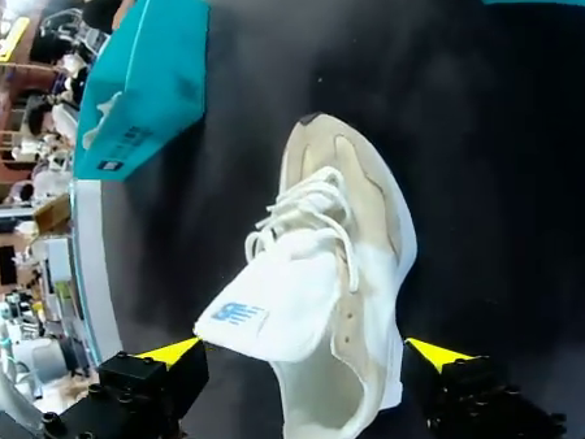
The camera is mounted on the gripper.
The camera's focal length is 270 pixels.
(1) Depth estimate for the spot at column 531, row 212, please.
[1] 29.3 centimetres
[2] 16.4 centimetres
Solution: [2] 16.4 centimetres
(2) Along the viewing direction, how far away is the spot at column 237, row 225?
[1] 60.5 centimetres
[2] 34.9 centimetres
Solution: [2] 34.9 centimetres
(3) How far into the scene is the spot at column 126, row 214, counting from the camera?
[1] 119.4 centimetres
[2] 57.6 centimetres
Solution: [2] 57.6 centimetres
